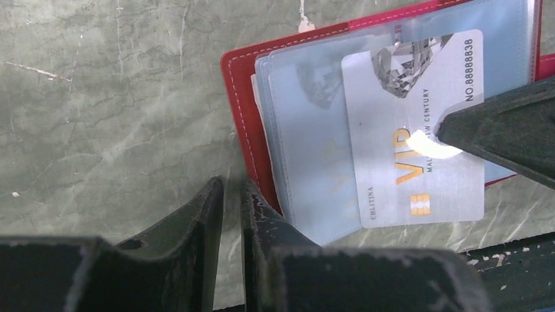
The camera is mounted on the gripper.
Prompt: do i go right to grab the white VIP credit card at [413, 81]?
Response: yep

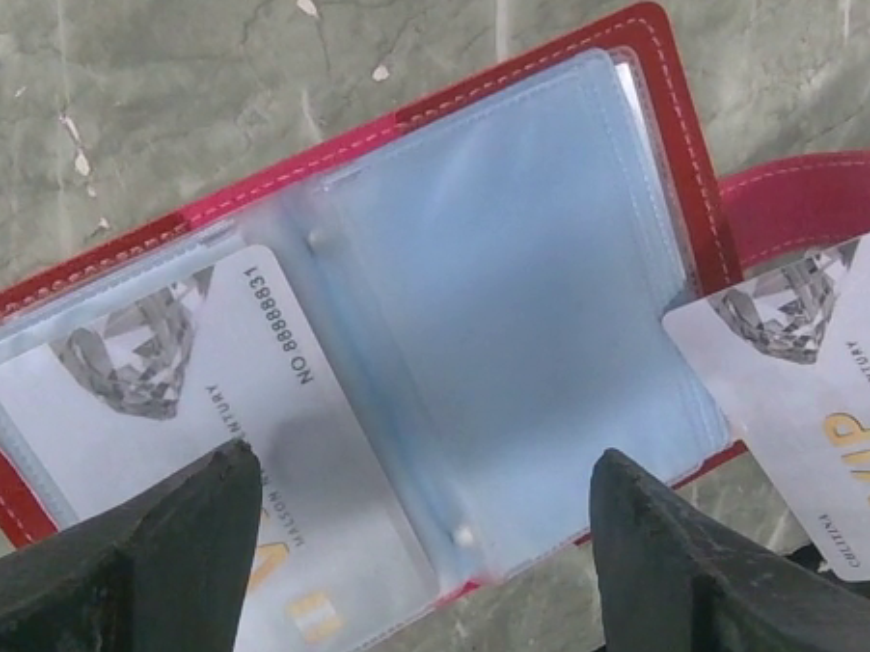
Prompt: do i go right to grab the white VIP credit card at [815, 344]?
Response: yep

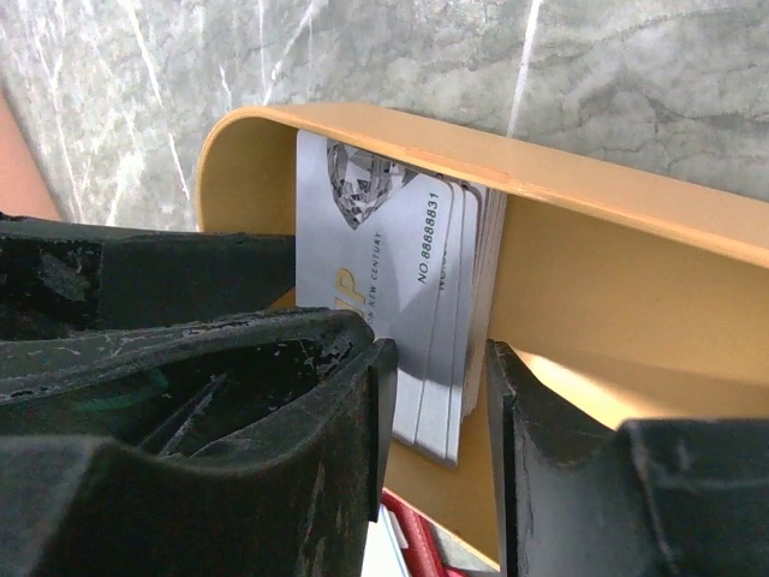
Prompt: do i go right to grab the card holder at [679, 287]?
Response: yep

